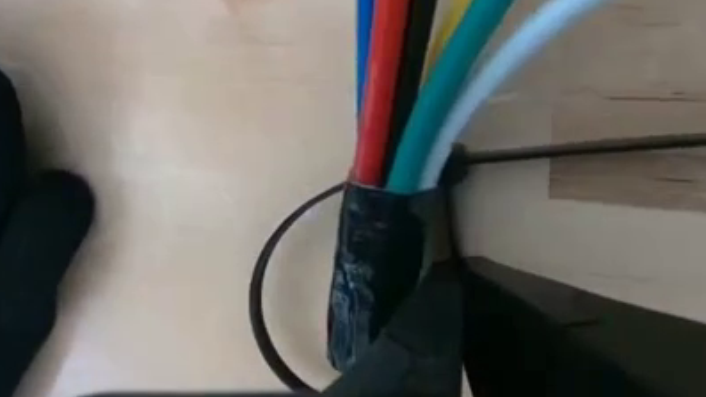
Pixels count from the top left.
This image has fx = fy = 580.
- the surface at (409, 351)/the surface at (18, 219) farther from lens: The surface at (18, 219).
- the surface at (543, 330) z distance from camera: 7 centimeters.
- depth to the surface at (580, 372): 6 centimeters.
